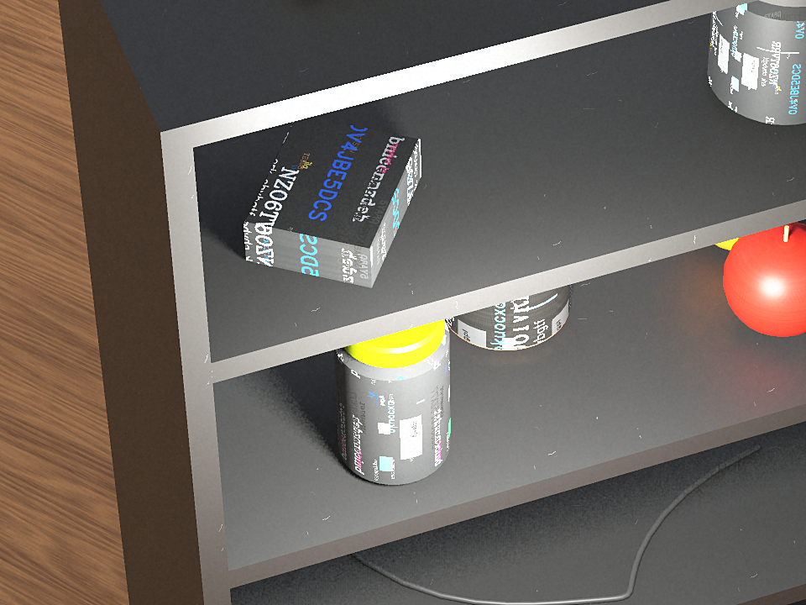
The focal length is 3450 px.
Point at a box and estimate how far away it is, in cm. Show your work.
Location: (332, 201)
Endpoints: (263, 184), (403, 215)
Span in pixels = sqrt((403 - 263)**2 + (215 - 184)**2) = 143 px
True span ~ 7.3 cm
Depth = focal length * true span / span in pixels = 3450 * 7.3 / 143 = 176.1 cm
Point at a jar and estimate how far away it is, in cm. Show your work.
Location: (395, 404)
Endpoints: (337, 405), (449, 400)
Span in pixels = sqrt((449 - 337)**2 + (405 - 400)**2) = 112 px
True span ~ 6.0 cm
Depth = focal length * true span / span in pixels = 3450 * 6.0 / 112 = 184.8 cm
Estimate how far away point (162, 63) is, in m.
1.61
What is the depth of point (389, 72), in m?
1.61
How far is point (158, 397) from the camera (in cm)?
179.6
